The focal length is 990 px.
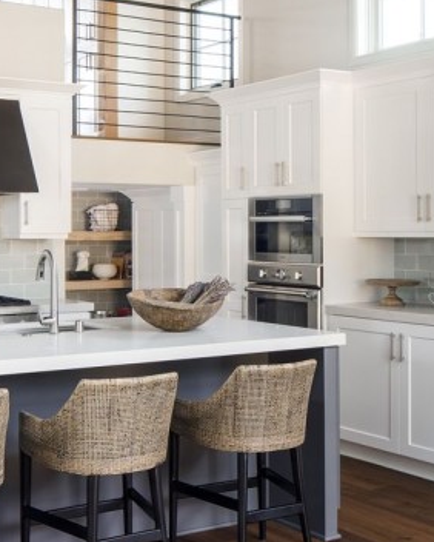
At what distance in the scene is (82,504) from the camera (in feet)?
14.1

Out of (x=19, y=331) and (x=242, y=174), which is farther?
(x=242, y=174)

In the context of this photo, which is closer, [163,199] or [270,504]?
[270,504]

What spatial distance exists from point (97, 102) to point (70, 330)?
5.18 metres

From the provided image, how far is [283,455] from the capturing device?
15.8ft

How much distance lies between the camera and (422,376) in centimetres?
569

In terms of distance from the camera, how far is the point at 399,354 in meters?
5.82

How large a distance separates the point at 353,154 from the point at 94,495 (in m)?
3.48

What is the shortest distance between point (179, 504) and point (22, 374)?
1044 mm

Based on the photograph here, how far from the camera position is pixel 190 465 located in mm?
4661

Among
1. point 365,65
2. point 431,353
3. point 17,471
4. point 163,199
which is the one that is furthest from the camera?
point 163,199

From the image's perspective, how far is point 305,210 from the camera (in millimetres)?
6478

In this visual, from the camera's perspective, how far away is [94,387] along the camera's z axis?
11.5 feet

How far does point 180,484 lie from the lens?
4.24m

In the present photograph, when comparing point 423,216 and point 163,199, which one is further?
point 163,199

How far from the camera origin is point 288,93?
6.60 m

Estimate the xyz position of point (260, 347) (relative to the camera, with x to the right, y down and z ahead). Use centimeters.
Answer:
(18, 32, 425)

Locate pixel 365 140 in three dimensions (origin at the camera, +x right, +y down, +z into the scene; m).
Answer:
(0.95, -0.83, 6.35)

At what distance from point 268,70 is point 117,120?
1689 millimetres

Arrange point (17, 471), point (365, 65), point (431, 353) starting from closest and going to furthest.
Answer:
point (17, 471)
point (431, 353)
point (365, 65)

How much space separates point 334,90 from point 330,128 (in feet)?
0.85

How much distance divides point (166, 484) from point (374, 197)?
257cm

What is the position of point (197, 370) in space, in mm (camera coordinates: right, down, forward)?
(-91, 451, 4598)
